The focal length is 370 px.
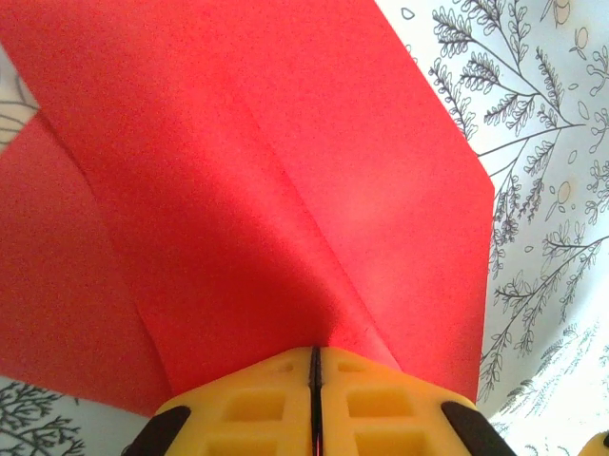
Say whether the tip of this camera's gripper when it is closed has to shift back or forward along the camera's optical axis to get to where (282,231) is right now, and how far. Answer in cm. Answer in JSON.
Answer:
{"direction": "back", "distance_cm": 1.8}

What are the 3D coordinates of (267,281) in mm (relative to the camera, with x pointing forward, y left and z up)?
(78, 8, -11)

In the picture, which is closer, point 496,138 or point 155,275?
point 155,275

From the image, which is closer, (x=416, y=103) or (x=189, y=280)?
(x=189, y=280)

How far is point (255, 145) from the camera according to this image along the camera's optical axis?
0.07m

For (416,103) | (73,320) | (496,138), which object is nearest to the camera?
(73,320)

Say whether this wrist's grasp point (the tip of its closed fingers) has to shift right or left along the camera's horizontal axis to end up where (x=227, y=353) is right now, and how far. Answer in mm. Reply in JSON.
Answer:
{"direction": "left", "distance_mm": 19}

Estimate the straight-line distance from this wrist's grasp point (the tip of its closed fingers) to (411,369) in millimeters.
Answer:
38

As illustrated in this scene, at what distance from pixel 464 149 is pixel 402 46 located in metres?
0.04

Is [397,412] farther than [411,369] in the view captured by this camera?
No

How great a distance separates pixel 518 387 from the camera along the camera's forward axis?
6.26 inches

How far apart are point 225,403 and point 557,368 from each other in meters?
0.18

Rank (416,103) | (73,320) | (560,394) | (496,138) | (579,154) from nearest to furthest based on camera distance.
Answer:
(73,320)
(416,103)
(496,138)
(579,154)
(560,394)

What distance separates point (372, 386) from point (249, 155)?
0.05m

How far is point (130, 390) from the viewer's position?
70 millimetres

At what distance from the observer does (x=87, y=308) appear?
63 millimetres

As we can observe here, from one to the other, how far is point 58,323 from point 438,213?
0.305 ft

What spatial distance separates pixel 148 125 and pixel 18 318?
3.7 centimetres

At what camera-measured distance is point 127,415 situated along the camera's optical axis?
0.239 ft

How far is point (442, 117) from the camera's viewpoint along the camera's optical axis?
0.327 feet

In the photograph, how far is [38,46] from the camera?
5.3 cm

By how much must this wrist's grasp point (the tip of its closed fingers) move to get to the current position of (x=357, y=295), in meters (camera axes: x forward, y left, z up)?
(0.001, -0.011, 0.017)

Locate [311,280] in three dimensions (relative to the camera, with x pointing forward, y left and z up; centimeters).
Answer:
(8.2, -0.1, -1.2)

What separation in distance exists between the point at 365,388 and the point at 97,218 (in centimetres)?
5.6

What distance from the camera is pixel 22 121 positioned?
5.5 cm

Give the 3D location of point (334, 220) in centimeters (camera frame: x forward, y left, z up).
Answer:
(8.7, -0.6, 0.2)

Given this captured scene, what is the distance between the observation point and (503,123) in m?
0.12
